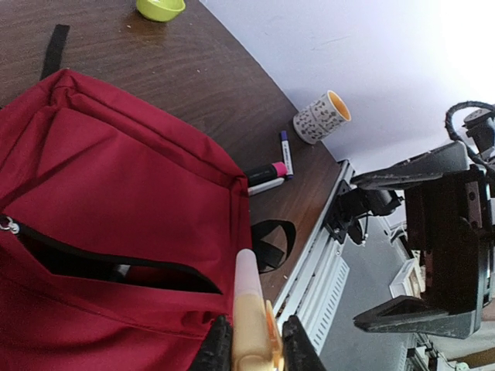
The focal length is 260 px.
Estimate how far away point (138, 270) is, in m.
0.21
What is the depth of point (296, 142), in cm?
59.3
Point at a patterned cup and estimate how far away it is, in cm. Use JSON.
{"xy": [321, 118], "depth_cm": 56.1}
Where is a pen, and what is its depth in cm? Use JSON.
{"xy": [250, 301], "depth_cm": 10.2}
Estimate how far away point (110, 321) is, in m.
0.18
